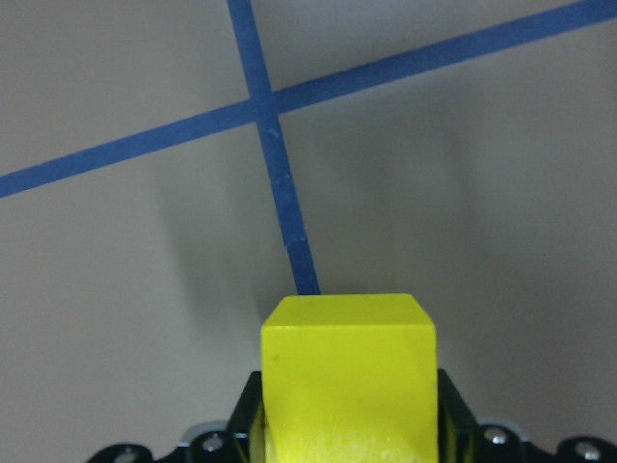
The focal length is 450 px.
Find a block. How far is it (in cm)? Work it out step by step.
Pixel: (350, 361)
Edge pixels: (262, 378), (436, 378)
Apparent size = 436 - 262 = 174 px
True size ≈ 5.0 cm
Depth = focal length * true size / apparent size = 450 * 5.0 / 174 = 12.9 cm
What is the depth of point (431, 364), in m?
0.125
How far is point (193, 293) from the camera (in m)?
0.200
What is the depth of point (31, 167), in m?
0.209
